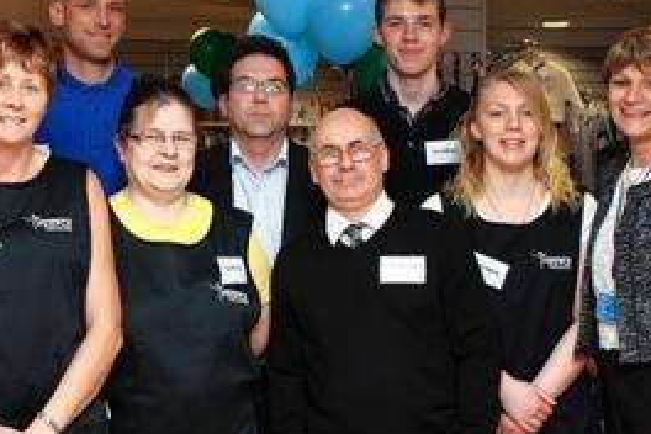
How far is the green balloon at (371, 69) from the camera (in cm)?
382.2
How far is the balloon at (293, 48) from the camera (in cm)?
391.8
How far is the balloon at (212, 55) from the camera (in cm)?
454.3
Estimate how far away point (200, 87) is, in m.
4.74
